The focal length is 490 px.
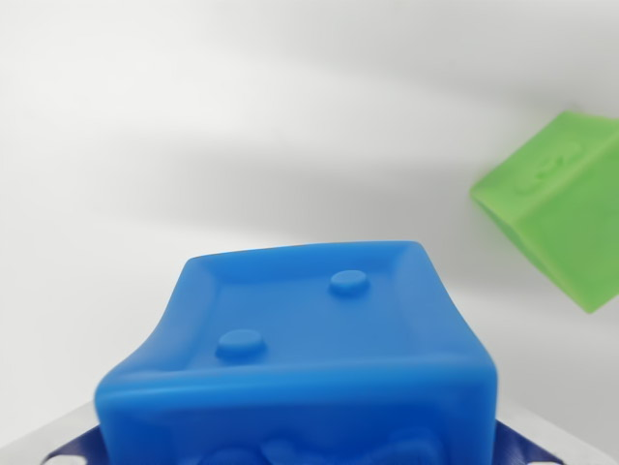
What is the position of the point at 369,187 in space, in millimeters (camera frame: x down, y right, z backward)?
(-22, 25, -233)

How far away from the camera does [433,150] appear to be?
22.8 centimetres

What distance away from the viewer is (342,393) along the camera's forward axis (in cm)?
6.9

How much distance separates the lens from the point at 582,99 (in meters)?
0.22

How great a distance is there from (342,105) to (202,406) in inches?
6.94

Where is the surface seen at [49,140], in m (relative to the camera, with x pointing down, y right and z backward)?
(-0.043, -0.123, -0.228)

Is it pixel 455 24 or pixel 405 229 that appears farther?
pixel 405 229

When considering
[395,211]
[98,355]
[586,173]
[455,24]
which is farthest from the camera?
[98,355]

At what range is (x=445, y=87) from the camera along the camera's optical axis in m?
0.22

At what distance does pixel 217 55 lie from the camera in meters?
0.22

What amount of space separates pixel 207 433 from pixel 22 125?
0.21 metres

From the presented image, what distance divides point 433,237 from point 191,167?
0.12m

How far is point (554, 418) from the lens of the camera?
0.27 meters

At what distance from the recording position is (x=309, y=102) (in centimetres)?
22.2

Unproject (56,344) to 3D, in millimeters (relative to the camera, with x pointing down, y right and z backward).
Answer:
(58, -136, -257)

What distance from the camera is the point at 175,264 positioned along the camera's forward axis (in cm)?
24.4

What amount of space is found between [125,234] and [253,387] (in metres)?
0.19

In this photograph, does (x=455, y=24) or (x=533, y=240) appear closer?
(x=533, y=240)

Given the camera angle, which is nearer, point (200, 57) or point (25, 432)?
point (200, 57)

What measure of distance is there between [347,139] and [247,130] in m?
0.05

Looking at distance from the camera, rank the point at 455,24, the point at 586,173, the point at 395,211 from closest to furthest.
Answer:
the point at 586,173, the point at 455,24, the point at 395,211

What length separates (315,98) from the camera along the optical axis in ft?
0.73

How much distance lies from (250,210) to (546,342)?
0.17 metres
